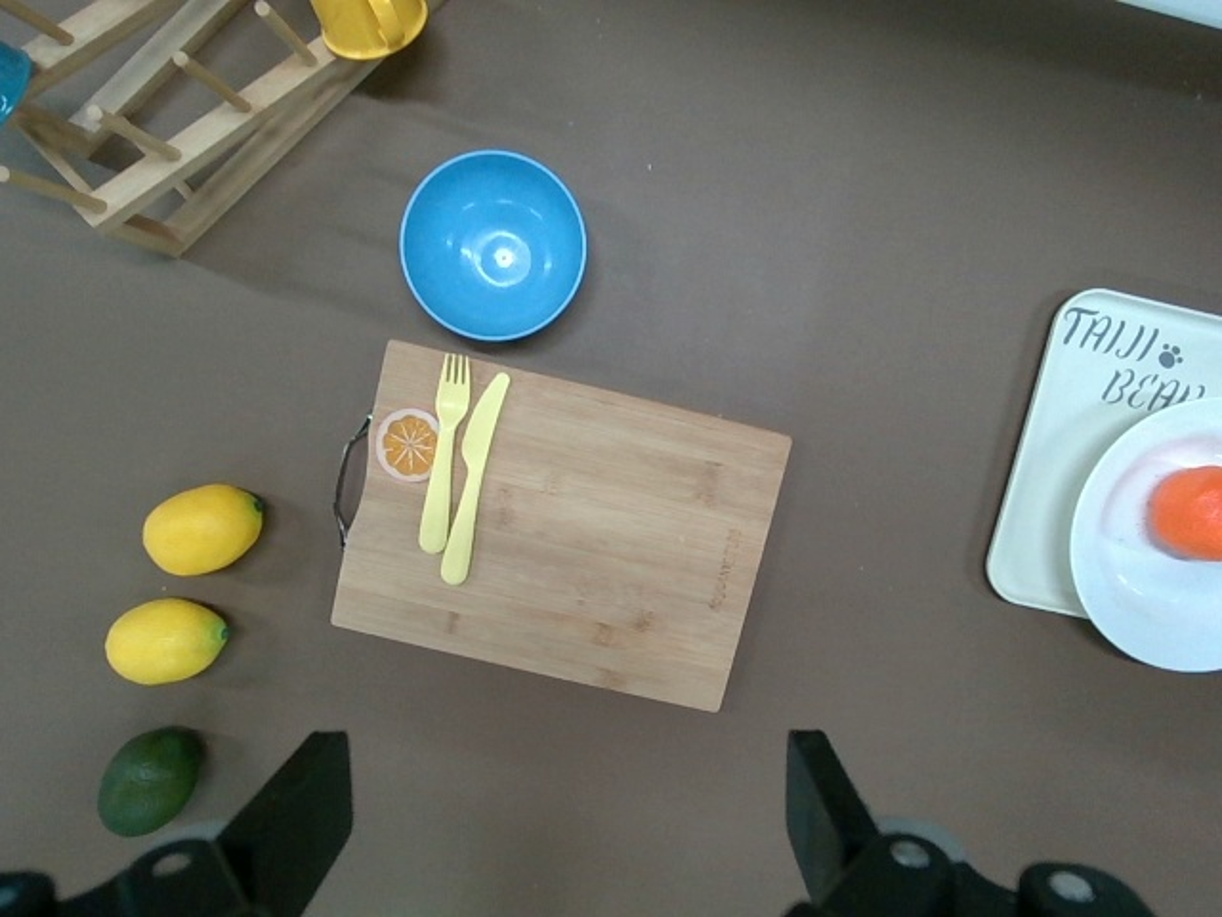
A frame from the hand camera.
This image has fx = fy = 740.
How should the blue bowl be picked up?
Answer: Gently pinch it by the rim.
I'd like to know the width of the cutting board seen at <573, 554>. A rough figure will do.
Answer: approximately 323 mm
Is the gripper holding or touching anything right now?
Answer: No, the gripper's jaws are open and empty.
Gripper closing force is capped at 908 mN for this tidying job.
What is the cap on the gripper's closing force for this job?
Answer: The closing force is capped at 908 mN.
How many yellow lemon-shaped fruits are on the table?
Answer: There are two yellow lemon-shaped fruits.
